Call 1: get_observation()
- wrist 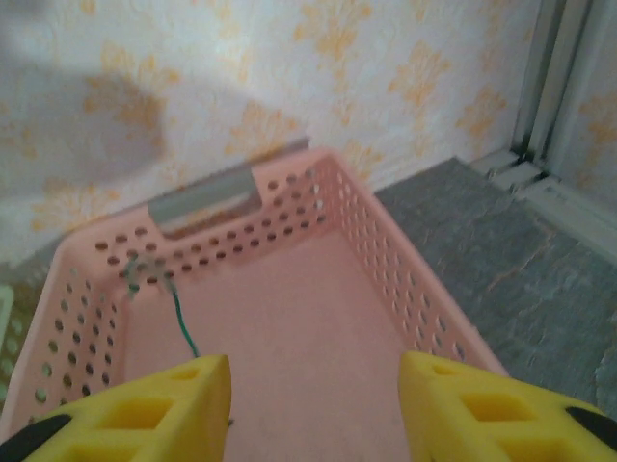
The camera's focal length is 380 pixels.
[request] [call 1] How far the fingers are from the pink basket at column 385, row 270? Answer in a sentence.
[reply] Measured from the fingertips, the pink basket at column 385, row 270 is 15.0 centimeters away.
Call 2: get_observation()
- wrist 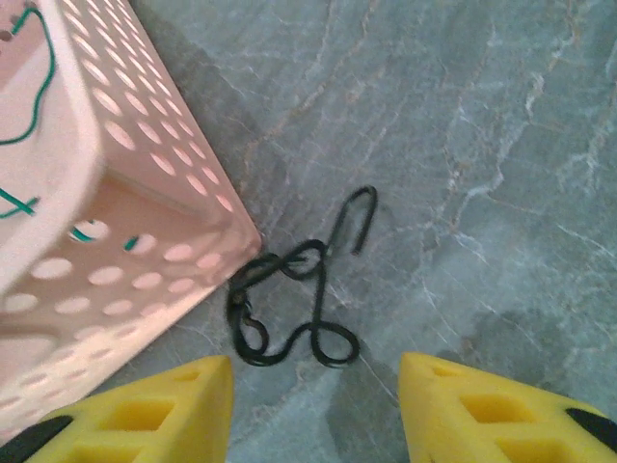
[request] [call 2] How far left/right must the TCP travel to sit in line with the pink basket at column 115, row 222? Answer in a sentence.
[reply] The sideways correction needed to align the end effector with the pink basket at column 115, row 222 is 4.7 centimeters left.
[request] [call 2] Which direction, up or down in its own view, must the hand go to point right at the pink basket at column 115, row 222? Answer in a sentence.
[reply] From the wrist cam's viewpoint, getting the tool on the pink basket at column 115, row 222 means going up.
